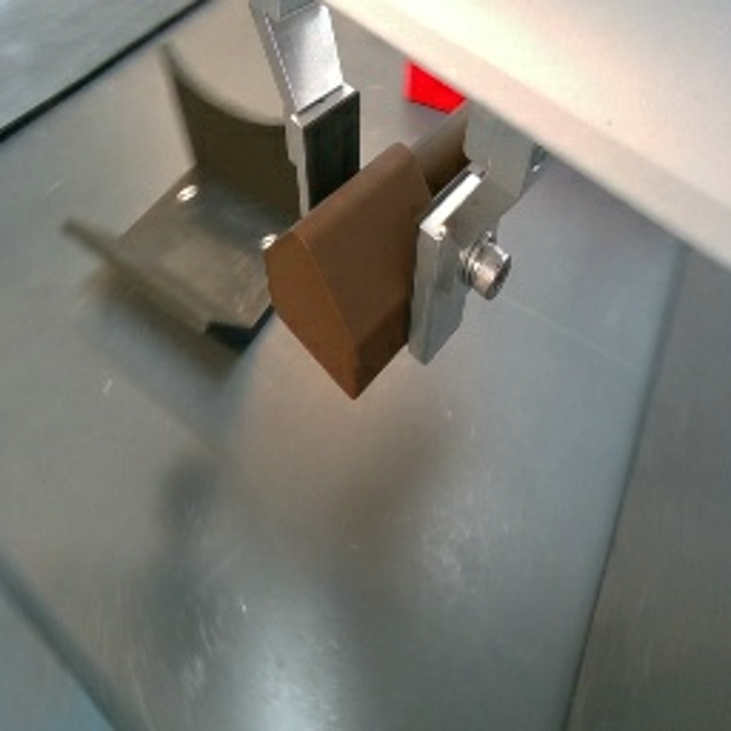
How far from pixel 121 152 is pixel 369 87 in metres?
0.215

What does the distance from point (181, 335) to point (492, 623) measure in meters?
0.210

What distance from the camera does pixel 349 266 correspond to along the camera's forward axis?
0.115 m

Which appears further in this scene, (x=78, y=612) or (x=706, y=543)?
(x=78, y=612)

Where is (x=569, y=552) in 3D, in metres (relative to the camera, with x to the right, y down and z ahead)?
(0.099, 0.066, 0.207)

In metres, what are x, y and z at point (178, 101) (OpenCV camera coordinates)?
(-0.123, -0.137, 0.305)

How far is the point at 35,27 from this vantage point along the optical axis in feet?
1.275

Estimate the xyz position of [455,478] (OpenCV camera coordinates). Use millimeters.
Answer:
(50, 43, 225)

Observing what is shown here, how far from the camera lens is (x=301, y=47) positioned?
0.390 feet

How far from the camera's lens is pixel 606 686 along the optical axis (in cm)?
16.7

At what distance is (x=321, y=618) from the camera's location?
0.197 m

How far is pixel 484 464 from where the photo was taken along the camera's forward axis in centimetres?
22.9

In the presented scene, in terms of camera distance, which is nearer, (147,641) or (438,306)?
(438,306)

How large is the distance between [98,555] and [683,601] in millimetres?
251

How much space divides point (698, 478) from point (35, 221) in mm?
424

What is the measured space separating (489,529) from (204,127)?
0.865ft

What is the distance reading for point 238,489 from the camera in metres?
0.226

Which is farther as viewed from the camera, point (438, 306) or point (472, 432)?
point (472, 432)

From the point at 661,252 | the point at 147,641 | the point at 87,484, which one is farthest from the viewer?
the point at 661,252

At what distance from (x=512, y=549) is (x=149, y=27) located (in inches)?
19.23

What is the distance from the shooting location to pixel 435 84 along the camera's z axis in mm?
368

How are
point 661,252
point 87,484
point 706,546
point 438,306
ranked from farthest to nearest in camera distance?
point 661,252, point 87,484, point 706,546, point 438,306

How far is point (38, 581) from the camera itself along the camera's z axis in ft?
0.681
